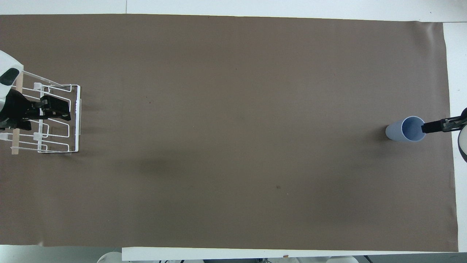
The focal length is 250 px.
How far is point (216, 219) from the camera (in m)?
0.823
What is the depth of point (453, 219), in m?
0.823
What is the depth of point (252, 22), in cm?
88.2
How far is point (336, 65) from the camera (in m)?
0.876
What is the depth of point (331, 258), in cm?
91.1
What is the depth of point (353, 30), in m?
0.883
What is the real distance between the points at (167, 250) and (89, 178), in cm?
35.4
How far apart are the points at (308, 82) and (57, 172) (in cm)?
91.0
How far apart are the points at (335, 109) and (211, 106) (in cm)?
43.0
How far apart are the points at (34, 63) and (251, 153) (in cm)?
82.4
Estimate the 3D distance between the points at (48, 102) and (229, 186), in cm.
55.0
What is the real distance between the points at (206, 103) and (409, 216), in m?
0.781
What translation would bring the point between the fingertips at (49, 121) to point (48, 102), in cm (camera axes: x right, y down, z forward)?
6.8, -3.2, -9.2
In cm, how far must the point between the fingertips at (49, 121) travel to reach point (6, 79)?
19.1
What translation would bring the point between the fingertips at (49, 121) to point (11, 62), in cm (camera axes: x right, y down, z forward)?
6.6, -8.8, -17.2
